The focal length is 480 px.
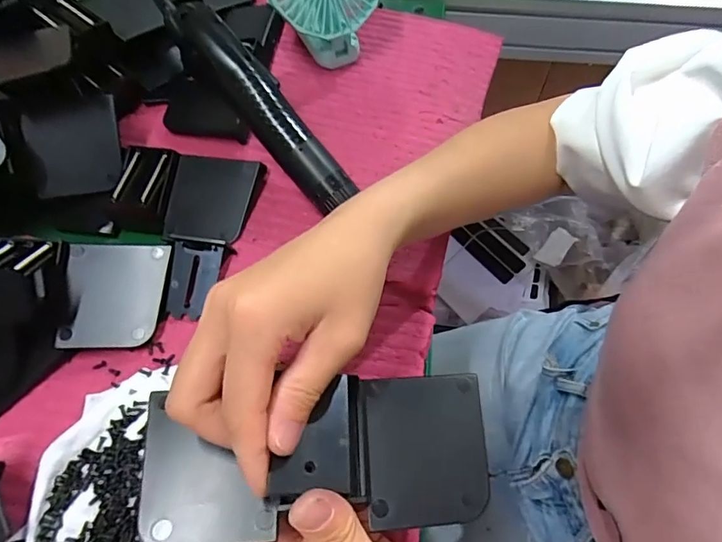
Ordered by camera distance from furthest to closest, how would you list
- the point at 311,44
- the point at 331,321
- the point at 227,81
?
the point at 311,44 > the point at 227,81 > the point at 331,321

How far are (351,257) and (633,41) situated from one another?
0.49 m

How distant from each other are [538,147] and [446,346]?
32.1 cm

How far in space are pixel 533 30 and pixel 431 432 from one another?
0.48 meters

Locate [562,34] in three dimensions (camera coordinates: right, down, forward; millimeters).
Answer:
(230, -270, 519)

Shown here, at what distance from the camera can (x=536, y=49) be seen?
1.780ft

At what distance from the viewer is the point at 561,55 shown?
541 millimetres

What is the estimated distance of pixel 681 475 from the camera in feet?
0.78

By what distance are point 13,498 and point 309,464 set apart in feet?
0.67

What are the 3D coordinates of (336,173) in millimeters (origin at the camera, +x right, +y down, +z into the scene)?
(-17, -73, 353)

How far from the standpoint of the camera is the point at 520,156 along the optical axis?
12.64 inches

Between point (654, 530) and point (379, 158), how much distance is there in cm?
31.2

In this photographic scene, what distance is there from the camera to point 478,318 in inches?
40.00

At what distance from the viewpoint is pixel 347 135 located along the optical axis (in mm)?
412

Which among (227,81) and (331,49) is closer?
(227,81)

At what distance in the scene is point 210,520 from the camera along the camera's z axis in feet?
0.73

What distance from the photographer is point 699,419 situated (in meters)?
0.23

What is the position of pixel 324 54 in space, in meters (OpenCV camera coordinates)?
(-0.032, -0.199, 0.437)

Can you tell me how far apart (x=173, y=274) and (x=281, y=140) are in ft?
0.40

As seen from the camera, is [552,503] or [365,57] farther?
[365,57]

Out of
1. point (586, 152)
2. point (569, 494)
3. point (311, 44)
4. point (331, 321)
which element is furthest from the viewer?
point (311, 44)

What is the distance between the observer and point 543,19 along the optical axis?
0.51 meters
